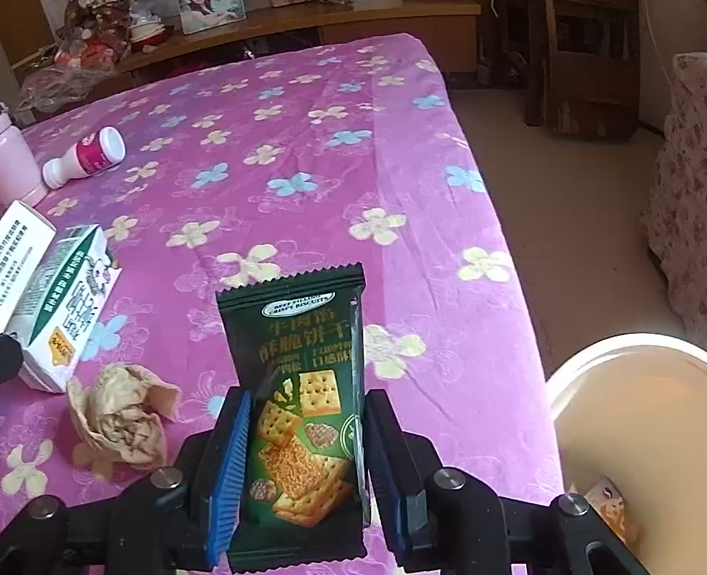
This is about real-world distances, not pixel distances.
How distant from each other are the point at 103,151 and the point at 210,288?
28.6 cm

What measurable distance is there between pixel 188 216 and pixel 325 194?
0.118 metres

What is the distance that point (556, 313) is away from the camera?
2.499ft

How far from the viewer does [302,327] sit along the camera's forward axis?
123mm

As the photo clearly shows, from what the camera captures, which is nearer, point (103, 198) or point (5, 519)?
point (5, 519)

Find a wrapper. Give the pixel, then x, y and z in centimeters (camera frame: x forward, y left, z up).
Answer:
[300,407], at (10.5, 1.3, -3.1)

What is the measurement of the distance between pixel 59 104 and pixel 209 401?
159.4 centimetres

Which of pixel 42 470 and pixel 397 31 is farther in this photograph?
pixel 397 31

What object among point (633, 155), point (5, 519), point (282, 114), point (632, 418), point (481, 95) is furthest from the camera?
point (481, 95)

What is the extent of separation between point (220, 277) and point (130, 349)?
7.8 centimetres

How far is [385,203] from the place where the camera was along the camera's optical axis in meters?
0.315

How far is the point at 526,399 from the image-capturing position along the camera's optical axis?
195mm

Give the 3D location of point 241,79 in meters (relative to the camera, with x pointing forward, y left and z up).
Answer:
(0.597, 0.171, 0.333)

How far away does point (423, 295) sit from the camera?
248 mm

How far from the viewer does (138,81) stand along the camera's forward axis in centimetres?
124.8

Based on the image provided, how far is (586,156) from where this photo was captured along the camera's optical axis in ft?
3.691

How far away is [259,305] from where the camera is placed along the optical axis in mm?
133

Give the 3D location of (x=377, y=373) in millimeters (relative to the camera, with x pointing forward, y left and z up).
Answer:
(215, -13, -44)
